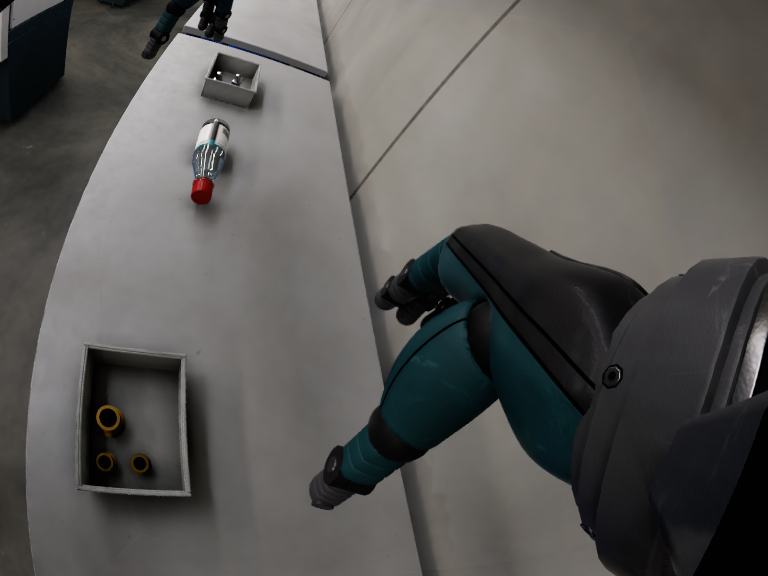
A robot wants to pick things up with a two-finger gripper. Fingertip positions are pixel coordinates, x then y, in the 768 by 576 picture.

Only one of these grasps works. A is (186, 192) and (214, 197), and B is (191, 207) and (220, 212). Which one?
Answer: A

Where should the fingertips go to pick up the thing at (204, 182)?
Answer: [[183, 192], [216, 199]]

